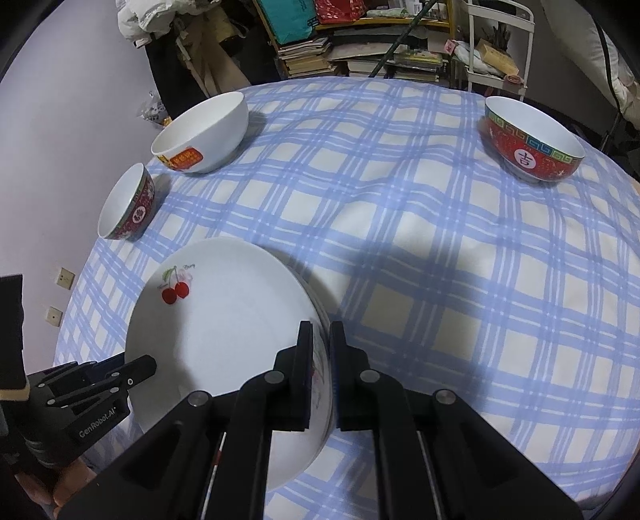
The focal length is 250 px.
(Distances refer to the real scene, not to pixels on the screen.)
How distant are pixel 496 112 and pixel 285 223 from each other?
0.237 metres

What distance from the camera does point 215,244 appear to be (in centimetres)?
16.9

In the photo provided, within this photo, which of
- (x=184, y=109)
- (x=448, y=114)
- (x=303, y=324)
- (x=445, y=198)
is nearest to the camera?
(x=303, y=324)

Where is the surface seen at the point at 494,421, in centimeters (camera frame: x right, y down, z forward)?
(11.3, 10.1, 10.5)

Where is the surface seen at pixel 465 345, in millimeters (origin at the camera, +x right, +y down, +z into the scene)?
(94, 51, 133)

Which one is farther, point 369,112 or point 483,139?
point 369,112

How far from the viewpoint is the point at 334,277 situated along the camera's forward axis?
173 mm

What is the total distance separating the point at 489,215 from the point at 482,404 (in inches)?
5.45

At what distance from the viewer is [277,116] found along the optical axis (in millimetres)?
288

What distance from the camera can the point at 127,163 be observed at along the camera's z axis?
82.8 centimetres

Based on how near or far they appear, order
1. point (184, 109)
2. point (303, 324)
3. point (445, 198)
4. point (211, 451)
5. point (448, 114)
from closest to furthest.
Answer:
point (211, 451) < point (303, 324) < point (445, 198) < point (448, 114) < point (184, 109)

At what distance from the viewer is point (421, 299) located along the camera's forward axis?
0.152 meters

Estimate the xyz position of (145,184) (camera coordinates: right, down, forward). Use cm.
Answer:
(-21.5, -10.0, 23.7)

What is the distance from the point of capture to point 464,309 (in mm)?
141

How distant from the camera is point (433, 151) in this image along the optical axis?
0.192m

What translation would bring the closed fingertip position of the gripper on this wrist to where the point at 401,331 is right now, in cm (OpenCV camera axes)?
(5.1, 0.6, 1.8)

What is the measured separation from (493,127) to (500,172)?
1.71 inches

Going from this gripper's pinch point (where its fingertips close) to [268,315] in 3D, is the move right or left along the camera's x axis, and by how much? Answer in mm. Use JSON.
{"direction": "left", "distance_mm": 36}

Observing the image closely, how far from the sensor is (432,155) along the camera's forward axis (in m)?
0.190

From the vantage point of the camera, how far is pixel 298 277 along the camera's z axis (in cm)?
14.1

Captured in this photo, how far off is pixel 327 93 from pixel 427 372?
1.120 ft

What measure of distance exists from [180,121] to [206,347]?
0.308m

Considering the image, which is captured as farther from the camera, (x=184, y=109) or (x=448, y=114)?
(x=184, y=109)

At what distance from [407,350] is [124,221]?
1.036ft

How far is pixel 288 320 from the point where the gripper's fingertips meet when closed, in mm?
32

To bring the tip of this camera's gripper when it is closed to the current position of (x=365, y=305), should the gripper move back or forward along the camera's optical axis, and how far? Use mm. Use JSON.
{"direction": "forward", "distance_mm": 30}

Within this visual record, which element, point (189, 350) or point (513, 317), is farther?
point (189, 350)
